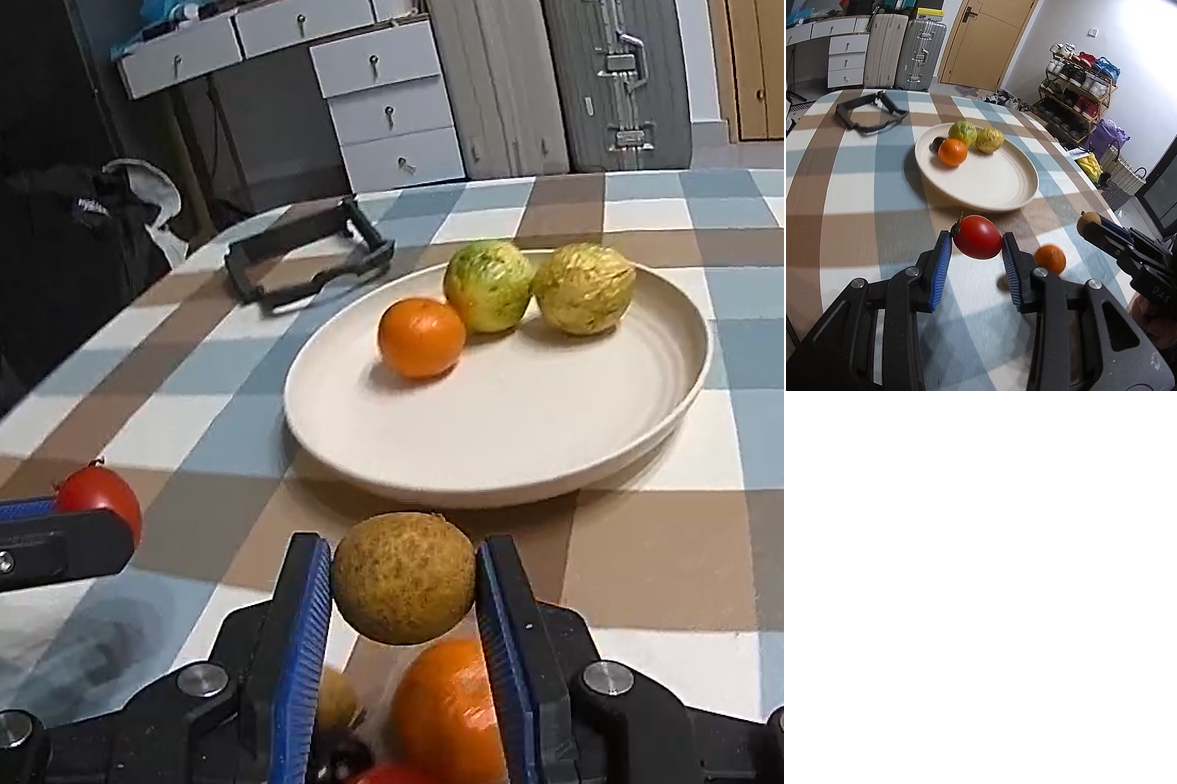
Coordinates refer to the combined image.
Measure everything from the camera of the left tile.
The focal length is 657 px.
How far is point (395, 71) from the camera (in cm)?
191.3
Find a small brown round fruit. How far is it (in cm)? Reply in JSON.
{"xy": [405, 579], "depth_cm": 11.6}
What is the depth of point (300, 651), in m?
0.091
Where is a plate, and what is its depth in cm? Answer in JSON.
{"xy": [583, 429], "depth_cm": 31.4}
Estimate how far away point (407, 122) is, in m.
2.019
